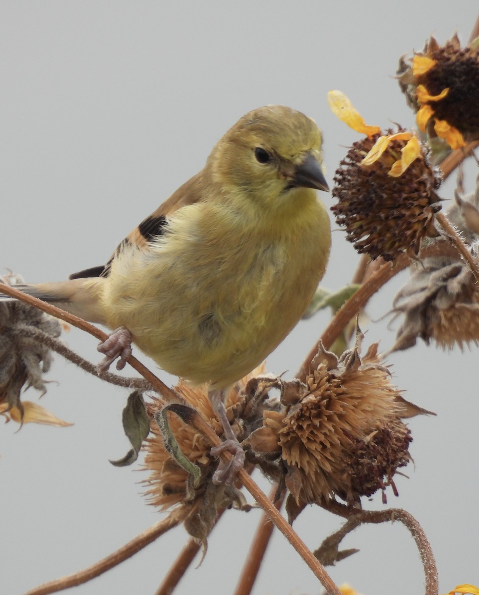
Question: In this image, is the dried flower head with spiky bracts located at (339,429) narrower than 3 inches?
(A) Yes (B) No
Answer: (A) Yes

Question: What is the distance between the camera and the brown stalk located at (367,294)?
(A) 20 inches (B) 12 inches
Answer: (B) 12 inches

